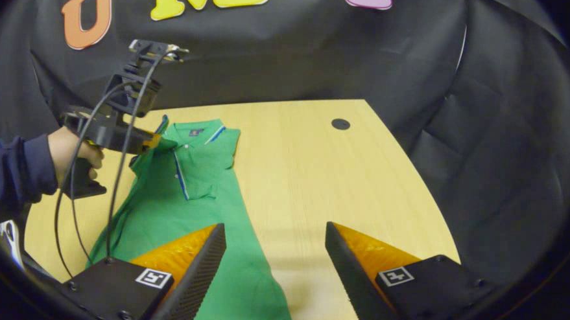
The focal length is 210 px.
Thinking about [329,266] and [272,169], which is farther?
[272,169]

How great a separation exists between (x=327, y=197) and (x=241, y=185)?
0.172 metres

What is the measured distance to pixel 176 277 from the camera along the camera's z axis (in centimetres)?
7.4

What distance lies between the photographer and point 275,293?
9.94 inches

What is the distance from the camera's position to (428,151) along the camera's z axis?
0.791m

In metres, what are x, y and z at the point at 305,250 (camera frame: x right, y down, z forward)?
(0.036, 0.169, 0.311)

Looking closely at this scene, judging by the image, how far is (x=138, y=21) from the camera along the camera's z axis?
36.5 centimetres

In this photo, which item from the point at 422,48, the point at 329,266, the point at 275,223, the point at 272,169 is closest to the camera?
the point at 329,266

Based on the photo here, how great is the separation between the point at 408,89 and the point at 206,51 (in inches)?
27.58

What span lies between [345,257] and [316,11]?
1.989ft

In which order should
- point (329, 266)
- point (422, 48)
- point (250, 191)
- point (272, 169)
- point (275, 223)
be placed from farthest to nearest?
point (422, 48), point (272, 169), point (250, 191), point (275, 223), point (329, 266)

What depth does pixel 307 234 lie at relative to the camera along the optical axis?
1.093 feet

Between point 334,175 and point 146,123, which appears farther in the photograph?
point 146,123

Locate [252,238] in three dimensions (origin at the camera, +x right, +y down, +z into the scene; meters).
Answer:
(-0.052, 0.152, 0.325)

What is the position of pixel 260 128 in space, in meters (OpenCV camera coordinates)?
(-0.067, -0.096, 0.557)

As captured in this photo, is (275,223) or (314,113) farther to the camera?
(314,113)

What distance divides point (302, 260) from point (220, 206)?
7.17 inches

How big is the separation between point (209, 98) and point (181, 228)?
0.487 m

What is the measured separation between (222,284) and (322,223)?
20.5 centimetres

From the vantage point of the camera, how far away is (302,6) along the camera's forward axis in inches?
16.04

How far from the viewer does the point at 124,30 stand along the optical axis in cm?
37.0

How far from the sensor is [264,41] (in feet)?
1.603

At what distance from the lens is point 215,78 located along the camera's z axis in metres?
0.568
